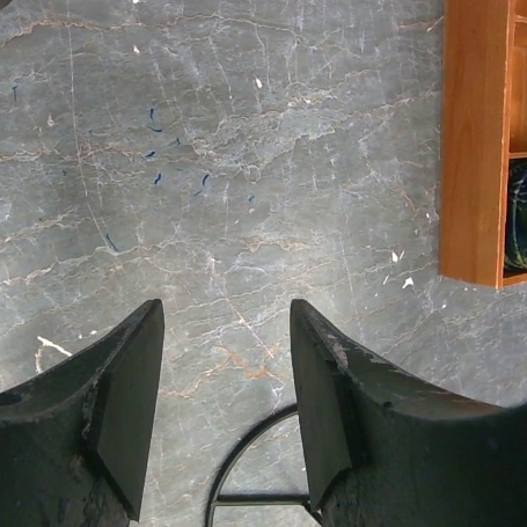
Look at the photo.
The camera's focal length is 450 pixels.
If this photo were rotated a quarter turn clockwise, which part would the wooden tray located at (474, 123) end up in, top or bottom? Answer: bottom
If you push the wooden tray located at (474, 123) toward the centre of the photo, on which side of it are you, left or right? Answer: right
